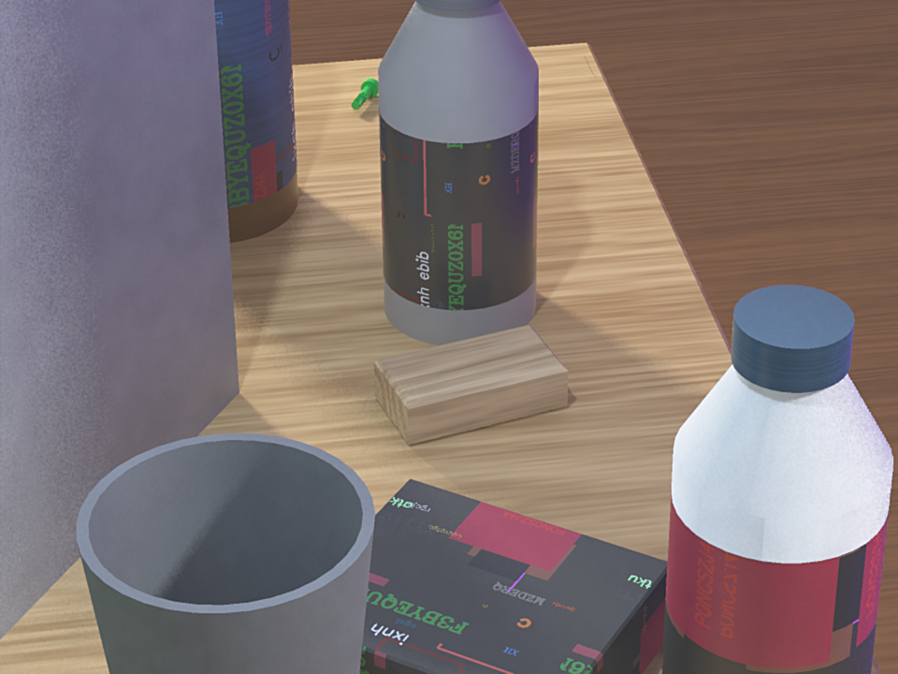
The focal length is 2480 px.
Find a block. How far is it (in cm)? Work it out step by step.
Pixel: (470, 384)
Edge pixels: (382, 405), (559, 362)
Size in the image = √((559 - 382)² + (405 - 362)²) = 182 px
Actual size ≈ 6.0 cm
Distance from the camera = focal length × actual size / size in the image = 2480 × 6.0 / 182 = 81.8 cm
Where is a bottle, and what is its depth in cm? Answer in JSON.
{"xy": [778, 502], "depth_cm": 61.8}
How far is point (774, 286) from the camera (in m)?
0.631
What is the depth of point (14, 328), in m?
0.698
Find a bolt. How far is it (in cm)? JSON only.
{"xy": [366, 93], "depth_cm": 101.3}
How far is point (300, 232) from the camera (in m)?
0.929
